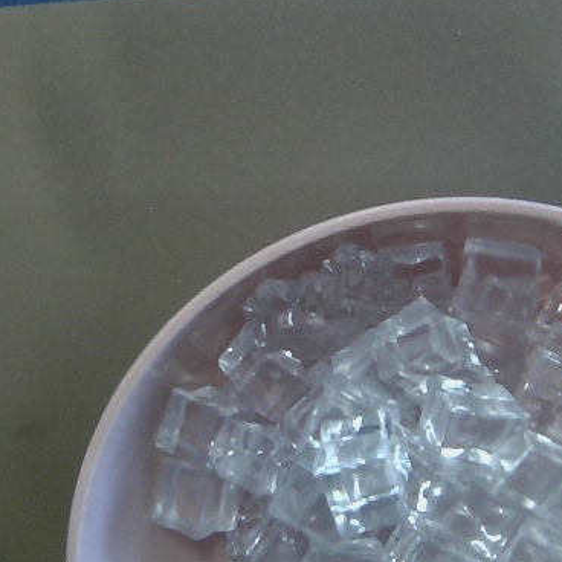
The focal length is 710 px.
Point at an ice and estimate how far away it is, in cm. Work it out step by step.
Position in the image: (196, 503)
Edge pixels: (156, 487), (234, 518)
Size in the image = sqrt((234 - 156)^2 + (518 - 487)^2) = 84 px
Actual size: about 2.8 cm
Distance = focal length * actual size / size in the image = 710 * 2.8 / 84 = 23.7 cm
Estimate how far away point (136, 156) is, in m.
0.274
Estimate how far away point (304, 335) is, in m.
0.226
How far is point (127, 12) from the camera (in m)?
0.268
